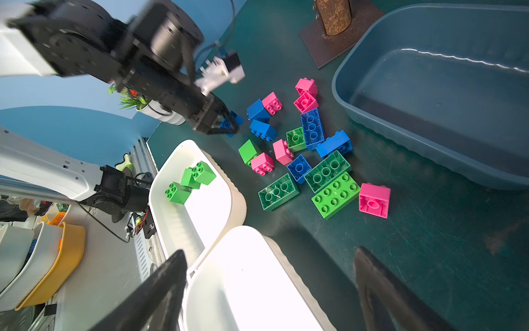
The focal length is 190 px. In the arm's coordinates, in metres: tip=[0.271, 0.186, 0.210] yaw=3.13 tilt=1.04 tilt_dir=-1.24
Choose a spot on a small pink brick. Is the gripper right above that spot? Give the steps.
Small pink brick: at (373, 199)
Where the gripper would land: (337, 256)
Gap right in the image ≈ 0.059 m
Gap up in the image ≈ 0.058 m
Image right, in the arm's axes = (cos(yaw), sin(yaw)) = (cos(3.13), sin(3.13)) = (-1.000, 0.012)
Image up, in the arm's axes = (-sin(yaw), cos(yaw)) = (-0.012, -1.000)
Move = gap right × image right + gap up × image up = 0.059 × (-1.000, 0.012) + 0.058 × (-0.012, -1.000) = (-0.060, -0.057) m
New position = tip + move = (0.271, 0.186) + (-0.060, -0.057) = (0.211, 0.129) m
Length of the move = √((-0.060)² + (-0.057)²) = 0.083 m
Lined up (within 0.02 m)? 0.083 ≥ 0.02, so no
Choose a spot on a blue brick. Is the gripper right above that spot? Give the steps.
Blue brick: at (339, 141)
Where the gripper would land: (337, 256)
Gap right in the image ≈ 0.033 m
Gap up in the image ≈ 0.138 m
Image right, in the arm's axes = (cos(yaw), sin(yaw)) = (cos(3.13), sin(3.13)) = (-1.000, 0.012)
Image up, in the arm's axes = (-sin(yaw), cos(yaw)) = (-0.012, -1.000)
Move = gap right × image right + gap up × image up = 0.033 × (-1.000, 0.012) + 0.138 × (-0.012, -1.000) = (-0.035, -0.138) m
New position = tip + move = (0.271, 0.186) + (-0.035, -0.138) = (0.236, 0.048) m
Length of the move = √((-0.035)² + (-0.138)²) = 0.142 m
Lined up (within 0.02 m)? 0.142 ≥ 0.02, so no
